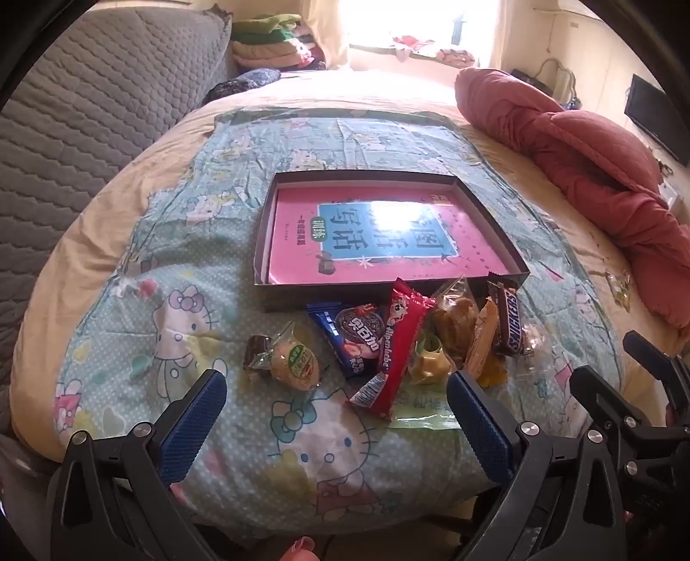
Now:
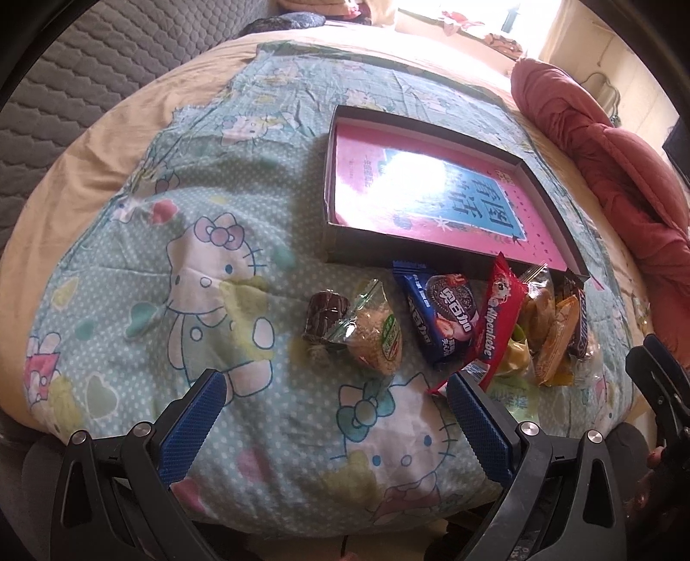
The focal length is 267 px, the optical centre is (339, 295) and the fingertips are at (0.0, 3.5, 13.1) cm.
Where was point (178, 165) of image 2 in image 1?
[155, 248]
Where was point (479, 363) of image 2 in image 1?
[382, 374]
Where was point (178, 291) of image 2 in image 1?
[160, 345]
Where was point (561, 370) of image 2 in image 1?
[492, 370]
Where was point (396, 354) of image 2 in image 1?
[311, 374]
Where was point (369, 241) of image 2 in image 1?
[287, 292]
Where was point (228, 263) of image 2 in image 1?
[193, 322]
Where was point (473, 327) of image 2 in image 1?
[380, 346]
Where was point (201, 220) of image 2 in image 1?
[174, 292]
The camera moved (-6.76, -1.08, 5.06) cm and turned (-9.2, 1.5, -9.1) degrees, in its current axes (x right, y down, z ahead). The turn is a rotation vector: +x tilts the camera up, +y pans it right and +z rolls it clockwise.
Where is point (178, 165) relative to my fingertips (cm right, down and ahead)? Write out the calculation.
In image 1: (155, 248)
Lens distortion: too large to triangulate
Depth ≈ 21.6 cm
Right of the camera ≈ -16.9 cm
Down from the camera ≈ -13.7 cm
Offset = (right, down, depth) - fingertips = (-16.9, -13.7, 21.6) - (0.0, 3.5, 13.1) = (-16.9, -17.2, 8.5) cm
If I closed now, would that point be between the fingertips? no
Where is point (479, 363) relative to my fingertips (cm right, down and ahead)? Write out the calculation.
In image 1: (382, 374)
Lens distortion: too large to triangulate
Depth ≈ 14.3 cm
Right of the camera ≈ 8.5 cm
Down from the camera ≈ 4.1 cm
Offset = (right, down, depth) - fingertips = (8.5, 4.1, 14.3) - (0.0, 3.5, 13.1) = (8.5, 0.6, 1.2) cm
If I closed now, would that point be between the fingertips? no
